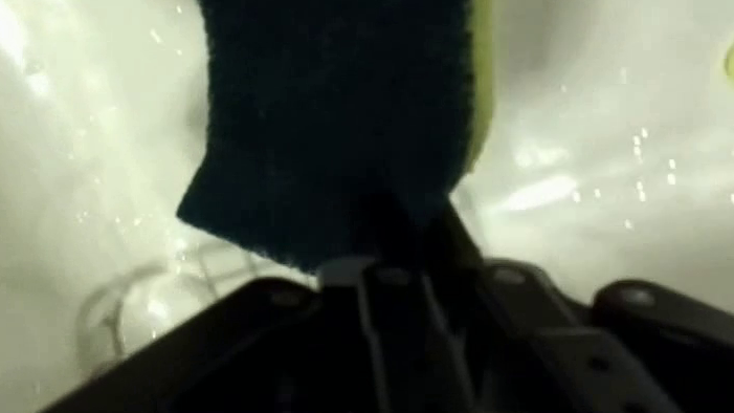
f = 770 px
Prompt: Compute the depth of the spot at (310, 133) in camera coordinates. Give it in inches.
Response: Approx. 7.2 inches.

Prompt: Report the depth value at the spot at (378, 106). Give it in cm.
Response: Approx. 17.6 centimetres.

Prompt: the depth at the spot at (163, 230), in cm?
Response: Approx. 37.4 centimetres.

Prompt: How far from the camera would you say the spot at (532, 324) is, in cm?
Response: Approx. 11.8 centimetres.

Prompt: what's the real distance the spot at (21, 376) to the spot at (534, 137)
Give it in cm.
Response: Approx. 25.2 centimetres.

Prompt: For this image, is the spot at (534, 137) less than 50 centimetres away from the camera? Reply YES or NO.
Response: YES.

